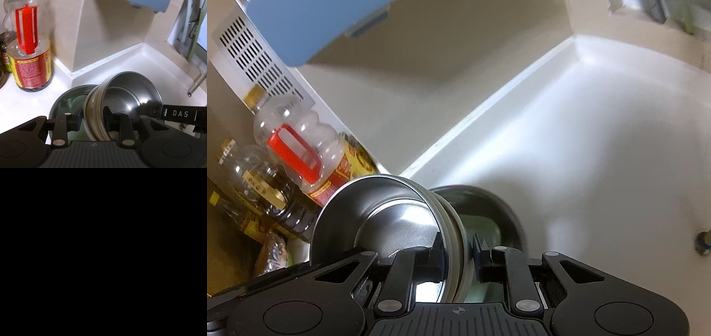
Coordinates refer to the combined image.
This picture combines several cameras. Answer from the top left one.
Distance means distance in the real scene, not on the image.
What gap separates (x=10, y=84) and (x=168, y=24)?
68.7cm

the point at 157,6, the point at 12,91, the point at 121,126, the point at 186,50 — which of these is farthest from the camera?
the point at 186,50

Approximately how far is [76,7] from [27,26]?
97mm

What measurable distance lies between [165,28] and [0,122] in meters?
0.727

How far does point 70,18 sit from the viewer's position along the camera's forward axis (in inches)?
8.28

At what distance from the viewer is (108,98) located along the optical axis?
7.71 inches

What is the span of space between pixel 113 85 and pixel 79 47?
4.81 inches

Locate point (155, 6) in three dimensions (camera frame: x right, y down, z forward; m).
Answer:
(0.132, -0.185, 0.227)

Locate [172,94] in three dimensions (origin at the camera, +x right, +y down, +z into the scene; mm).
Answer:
(296, 47, 455)

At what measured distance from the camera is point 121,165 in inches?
1.79

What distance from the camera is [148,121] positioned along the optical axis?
87mm

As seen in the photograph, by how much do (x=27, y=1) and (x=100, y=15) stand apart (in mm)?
153

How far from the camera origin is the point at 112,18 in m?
0.265

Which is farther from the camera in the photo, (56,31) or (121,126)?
(56,31)

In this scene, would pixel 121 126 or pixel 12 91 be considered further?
pixel 12 91

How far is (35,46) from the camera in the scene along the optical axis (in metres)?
0.206

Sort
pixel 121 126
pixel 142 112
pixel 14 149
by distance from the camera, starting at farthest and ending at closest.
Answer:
1. pixel 142 112
2. pixel 121 126
3. pixel 14 149

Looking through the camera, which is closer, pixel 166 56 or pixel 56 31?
pixel 56 31

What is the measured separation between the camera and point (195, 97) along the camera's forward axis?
0.502 m

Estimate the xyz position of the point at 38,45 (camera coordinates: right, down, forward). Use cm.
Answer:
(-13.3, -8.0, 21.2)

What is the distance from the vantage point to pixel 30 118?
23.9 centimetres

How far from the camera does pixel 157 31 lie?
521 millimetres

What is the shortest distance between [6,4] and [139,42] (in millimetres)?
567
